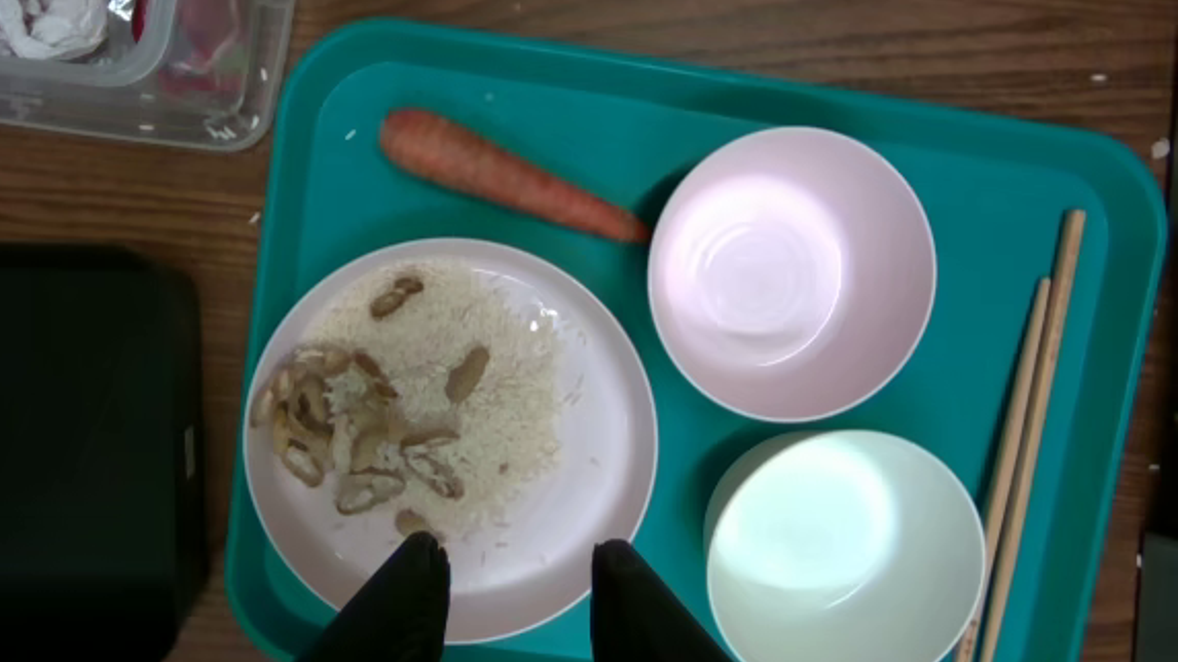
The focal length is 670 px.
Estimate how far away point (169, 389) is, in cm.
31.1
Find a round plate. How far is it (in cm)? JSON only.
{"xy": [517, 562], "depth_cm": 32.2}
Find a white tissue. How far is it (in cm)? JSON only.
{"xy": [7, 7], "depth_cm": 26.1}
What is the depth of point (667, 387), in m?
0.32
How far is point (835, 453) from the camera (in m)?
0.32
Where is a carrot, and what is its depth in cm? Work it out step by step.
Pixel: (430, 144)
Edges: (383, 123), (617, 240)
Apparent size = √((617 - 383)² + (240 - 123)²) = 262 px
Real size ≈ 11.4 cm
Depth = focal length · real size / apparent size = 670 · 11.4 / 262 = 29.2 cm
